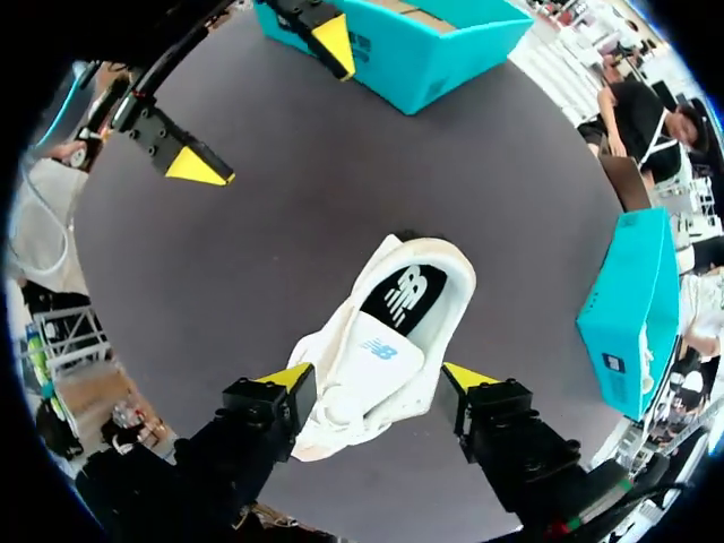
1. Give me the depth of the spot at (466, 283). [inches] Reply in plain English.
I'd estimate 6.2 inches.
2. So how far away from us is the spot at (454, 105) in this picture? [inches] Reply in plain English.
Depth: 10.4 inches.
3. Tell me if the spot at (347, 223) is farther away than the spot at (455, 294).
Yes
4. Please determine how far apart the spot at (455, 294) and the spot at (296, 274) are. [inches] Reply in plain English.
Somewhere around 6.7 inches.
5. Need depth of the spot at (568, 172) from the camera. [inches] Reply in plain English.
Its depth is about 11.4 inches.
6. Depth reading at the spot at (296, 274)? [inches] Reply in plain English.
Looks like 10.1 inches.
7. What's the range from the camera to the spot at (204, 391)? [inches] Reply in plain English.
The camera is 9.7 inches from the spot at (204, 391).
